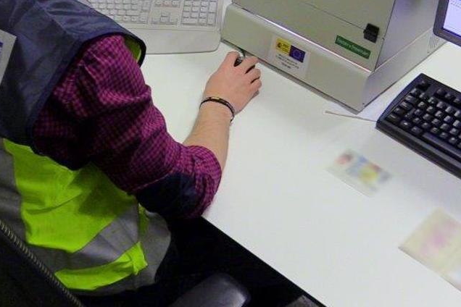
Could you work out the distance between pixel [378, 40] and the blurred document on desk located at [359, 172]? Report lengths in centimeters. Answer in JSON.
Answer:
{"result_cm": 23.1}
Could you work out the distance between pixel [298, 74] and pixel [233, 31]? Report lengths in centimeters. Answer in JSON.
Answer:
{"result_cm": 16.9}
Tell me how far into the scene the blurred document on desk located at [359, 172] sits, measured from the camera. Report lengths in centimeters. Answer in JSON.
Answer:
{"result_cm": 155.5}
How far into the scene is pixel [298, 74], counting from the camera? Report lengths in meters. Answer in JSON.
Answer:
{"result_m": 1.748}
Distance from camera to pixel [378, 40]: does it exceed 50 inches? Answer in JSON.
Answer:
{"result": true}
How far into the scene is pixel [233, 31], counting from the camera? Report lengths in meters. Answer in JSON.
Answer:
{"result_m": 1.836}
